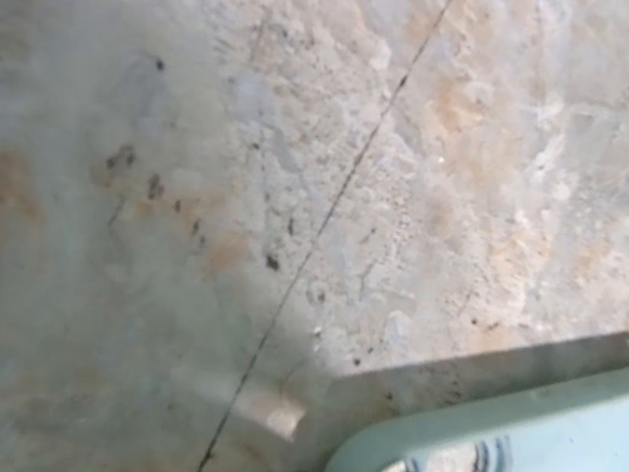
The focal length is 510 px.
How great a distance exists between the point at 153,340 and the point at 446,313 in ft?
0.185

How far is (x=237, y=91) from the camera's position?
0.274 feet

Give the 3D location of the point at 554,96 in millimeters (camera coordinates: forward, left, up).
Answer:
(105, -52, 28)

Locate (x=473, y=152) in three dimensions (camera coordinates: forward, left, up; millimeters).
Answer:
(100, -32, 16)

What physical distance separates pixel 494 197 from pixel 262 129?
1.99 inches

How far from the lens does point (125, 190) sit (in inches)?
3.18

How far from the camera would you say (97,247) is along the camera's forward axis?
81mm

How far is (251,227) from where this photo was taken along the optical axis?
88mm

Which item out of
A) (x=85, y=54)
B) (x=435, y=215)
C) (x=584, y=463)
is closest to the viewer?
(x=85, y=54)

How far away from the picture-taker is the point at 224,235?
0.087 m

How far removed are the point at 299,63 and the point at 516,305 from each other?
0.221 ft

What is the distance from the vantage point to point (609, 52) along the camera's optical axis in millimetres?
108

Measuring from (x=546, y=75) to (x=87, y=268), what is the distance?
9.4 cm

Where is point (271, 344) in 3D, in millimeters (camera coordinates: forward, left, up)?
(93, 7, -18)

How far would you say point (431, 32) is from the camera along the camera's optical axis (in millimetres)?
93

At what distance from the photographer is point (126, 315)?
0.275ft

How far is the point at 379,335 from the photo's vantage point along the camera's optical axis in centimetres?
10.0

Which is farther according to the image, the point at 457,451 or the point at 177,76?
the point at 457,451

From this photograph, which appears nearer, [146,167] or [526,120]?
[146,167]

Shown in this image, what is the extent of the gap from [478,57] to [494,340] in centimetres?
5.6

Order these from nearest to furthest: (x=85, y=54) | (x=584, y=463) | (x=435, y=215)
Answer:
1. (x=85, y=54)
2. (x=435, y=215)
3. (x=584, y=463)

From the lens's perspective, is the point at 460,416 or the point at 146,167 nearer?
the point at 146,167
